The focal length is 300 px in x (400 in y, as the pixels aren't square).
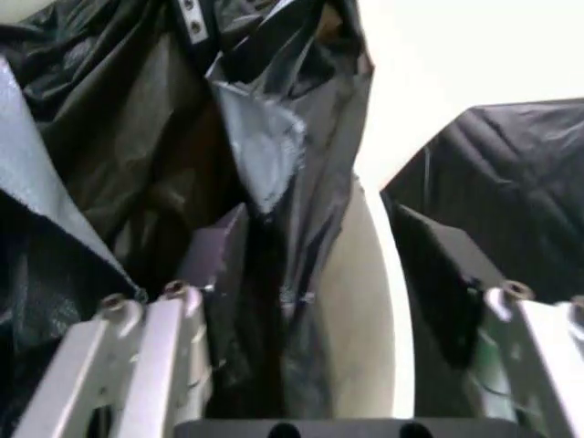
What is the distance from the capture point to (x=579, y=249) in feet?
0.853

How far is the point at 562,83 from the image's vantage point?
296 mm

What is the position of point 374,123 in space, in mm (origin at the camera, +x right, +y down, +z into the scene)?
(128, -109, 439)

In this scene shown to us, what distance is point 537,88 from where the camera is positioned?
0.310 metres

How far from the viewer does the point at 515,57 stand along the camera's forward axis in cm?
32.7

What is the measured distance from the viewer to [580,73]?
11.33 inches

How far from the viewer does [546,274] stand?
0.893ft

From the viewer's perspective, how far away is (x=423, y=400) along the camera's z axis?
1.055 ft

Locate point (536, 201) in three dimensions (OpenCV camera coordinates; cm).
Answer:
(24.2, -1.5, 28.5)

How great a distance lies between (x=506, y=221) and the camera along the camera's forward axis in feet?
0.977
